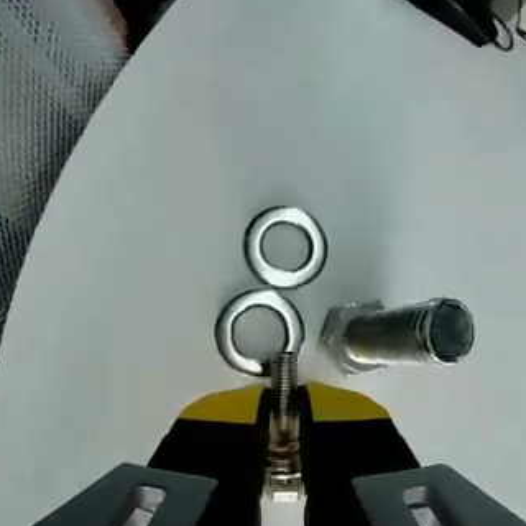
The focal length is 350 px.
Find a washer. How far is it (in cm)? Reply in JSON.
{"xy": [295, 216], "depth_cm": 15.6}
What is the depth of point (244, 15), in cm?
19.5
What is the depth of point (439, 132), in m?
0.189
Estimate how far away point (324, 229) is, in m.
0.158
